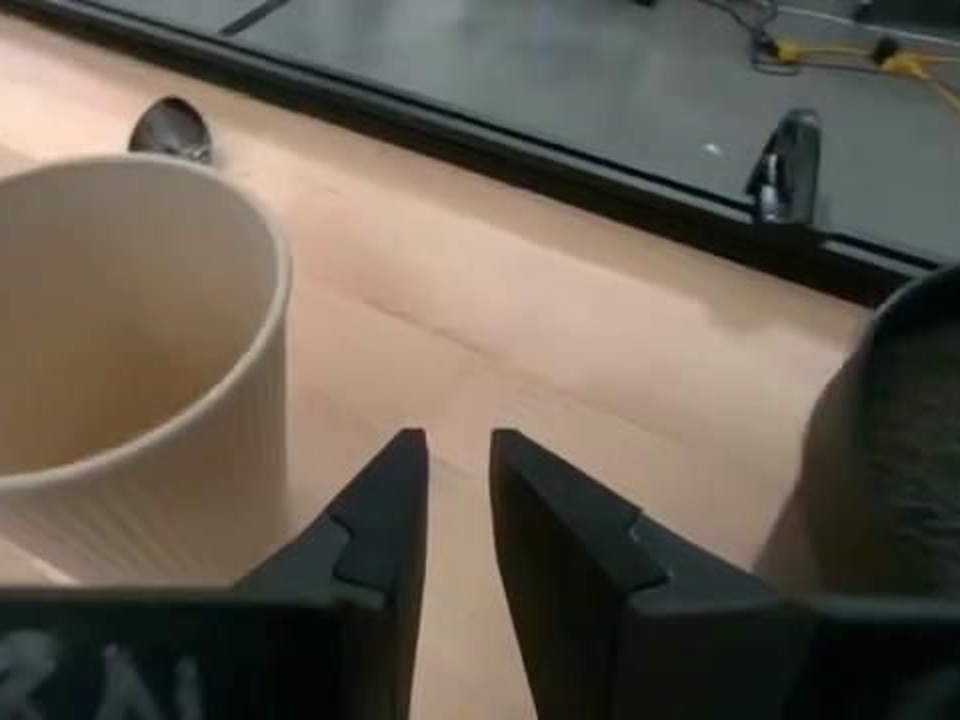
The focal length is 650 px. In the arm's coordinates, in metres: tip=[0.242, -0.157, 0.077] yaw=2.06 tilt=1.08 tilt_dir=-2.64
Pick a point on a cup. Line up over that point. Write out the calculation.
Cup: at (55, 343)
Where the gripper would land: (437, 644)
Offset right in the image ≈ -0.093 m
Offset up in the image ≈ 0.047 m
Image right, in the arm's axes = (cos(yaw), sin(yaw)) = (cos(2.06), sin(2.06)) = (-0.470, 0.883)
Image up, in the arm's axes = (-sin(yaw), cos(yaw)) = (-0.883, -0.470)
Move = offset right · image right + offset up · image up = -0.093 · (-0.470, 0.883) + 0.047 · (-0.883, -0.470) = (0.002, -0.104) m
Target = tip + move = (0.242, -0.157) + (0.002, -0.104) = (0.244, -0.261) m
Length of the move = √(0.002² + (-0.104)²) = 0.104 m
Lined up already (within 0.02 m)? 0.104 ≥ 0.02, so no
